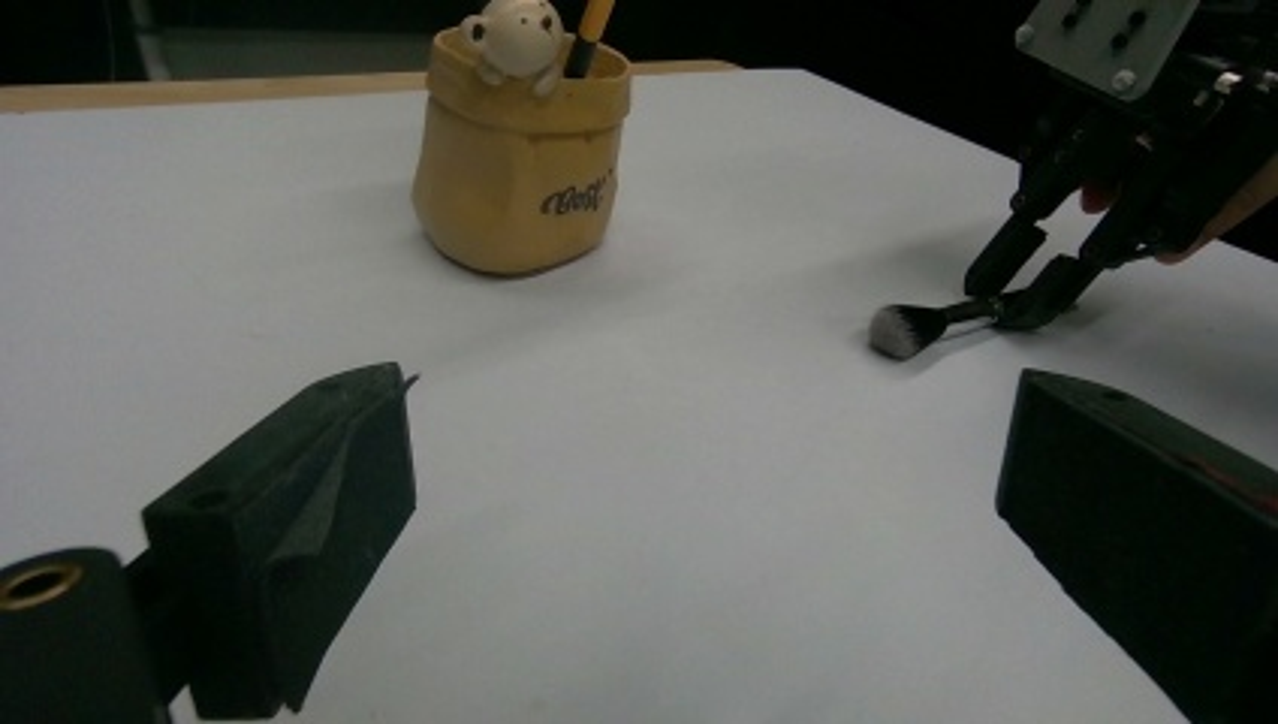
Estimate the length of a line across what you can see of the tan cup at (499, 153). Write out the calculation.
True span ~ 7.6 cm
Edges: (422, 144), (616, 168)
Apparent span = sqrt((616 - 422)**2 + (168 - 144)**2) = 195 px
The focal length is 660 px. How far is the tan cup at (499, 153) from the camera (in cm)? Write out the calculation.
Distance = focal length * true span / apparent span = 660 * 7.6 / 195 = 25.7 cm
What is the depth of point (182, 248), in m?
0.24
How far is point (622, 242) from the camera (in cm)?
30.7
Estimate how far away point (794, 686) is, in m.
0.15
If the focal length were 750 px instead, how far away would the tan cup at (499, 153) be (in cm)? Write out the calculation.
Distance = focal length * true span / apparent span = 750 * 7.6 / 195 = 29.2 cm
